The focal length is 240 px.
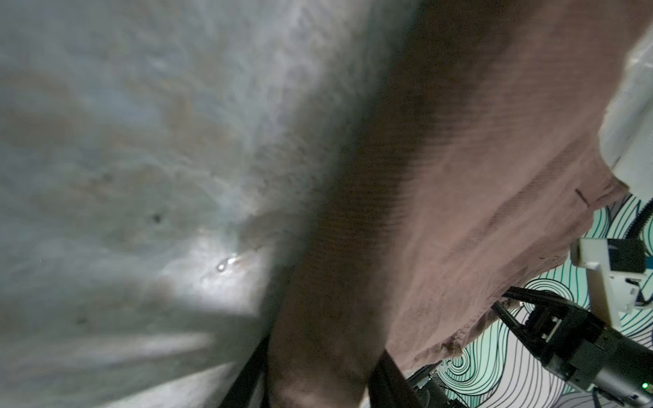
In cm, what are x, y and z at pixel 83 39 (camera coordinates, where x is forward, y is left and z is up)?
(2.9, 3.0, 1.9)

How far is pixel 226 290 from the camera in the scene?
0.213ft

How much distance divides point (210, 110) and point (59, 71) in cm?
1.8

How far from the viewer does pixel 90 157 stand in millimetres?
35

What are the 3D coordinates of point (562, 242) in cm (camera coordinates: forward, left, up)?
(29.0, -26.8, -4.1)

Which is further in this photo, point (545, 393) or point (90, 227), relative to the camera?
point (545, 393)

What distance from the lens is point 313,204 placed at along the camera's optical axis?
0.067 meters

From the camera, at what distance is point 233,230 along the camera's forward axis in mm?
56

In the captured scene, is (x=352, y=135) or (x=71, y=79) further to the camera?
(x=352, y=135)

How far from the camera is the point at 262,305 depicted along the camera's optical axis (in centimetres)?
7.8

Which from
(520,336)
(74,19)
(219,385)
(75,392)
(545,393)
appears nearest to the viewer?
(74,19)

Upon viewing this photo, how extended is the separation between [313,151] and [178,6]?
33 mm

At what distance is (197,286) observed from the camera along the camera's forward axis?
0.059m

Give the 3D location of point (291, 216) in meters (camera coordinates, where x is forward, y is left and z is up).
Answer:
(0.065, 0.009, -0.003)

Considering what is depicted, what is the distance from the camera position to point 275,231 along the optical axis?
0.064 meters

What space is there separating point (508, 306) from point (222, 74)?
0.405 metres

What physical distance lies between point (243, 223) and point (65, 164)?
31mm

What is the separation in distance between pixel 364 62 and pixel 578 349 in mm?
349

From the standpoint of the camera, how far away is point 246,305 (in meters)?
0.074

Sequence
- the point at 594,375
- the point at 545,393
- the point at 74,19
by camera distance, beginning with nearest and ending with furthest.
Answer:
the point at 74,19, the point at 594,375, the point at 545,393

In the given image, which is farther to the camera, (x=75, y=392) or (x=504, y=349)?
(x=504, y=349)

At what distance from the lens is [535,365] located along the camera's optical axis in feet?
2.245
